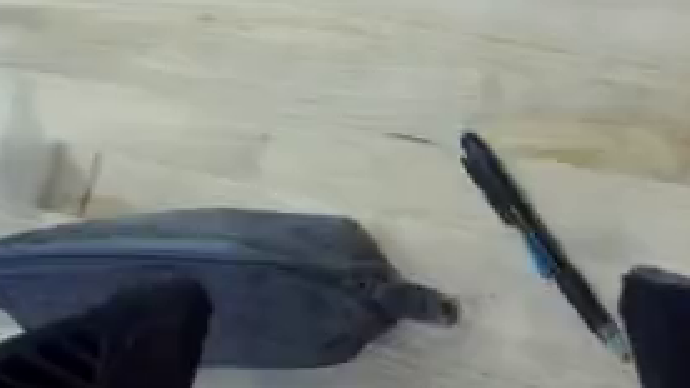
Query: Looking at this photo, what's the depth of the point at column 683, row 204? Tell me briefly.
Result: 436 millimetres, roughly.
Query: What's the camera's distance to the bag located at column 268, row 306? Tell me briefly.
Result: Estimated at 456 millimetres.
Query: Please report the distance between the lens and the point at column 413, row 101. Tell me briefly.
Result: Its depth is about 519 millimetres.
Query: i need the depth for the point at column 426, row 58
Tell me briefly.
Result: The depth is 524 millimetres.
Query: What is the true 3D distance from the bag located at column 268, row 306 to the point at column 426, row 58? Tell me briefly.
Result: Close to 172 millimetres.
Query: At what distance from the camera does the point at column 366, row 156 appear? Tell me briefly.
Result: 522 millimetres from the camera.
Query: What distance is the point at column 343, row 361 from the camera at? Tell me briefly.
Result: Estimated at 485 millimetres.
